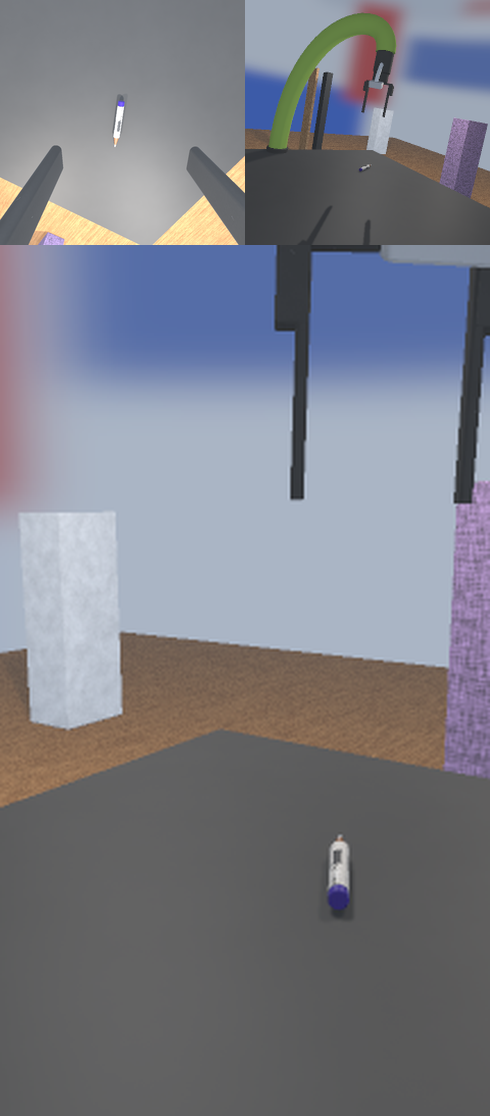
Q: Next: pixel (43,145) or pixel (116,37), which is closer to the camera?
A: It looks like pixel (116,37) is nearer.
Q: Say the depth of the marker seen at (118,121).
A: 34.7 centimetres.
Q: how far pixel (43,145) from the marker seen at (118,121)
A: Best guess: 17.0 centimetres.
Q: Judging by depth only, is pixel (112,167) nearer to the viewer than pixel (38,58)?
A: no
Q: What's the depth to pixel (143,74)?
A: The depth is 33.4 centimetres.
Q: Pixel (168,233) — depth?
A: Somewhere near 152.2 centimetres.
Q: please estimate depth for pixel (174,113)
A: Roughly 36.6 centimetres from the viewpoint.
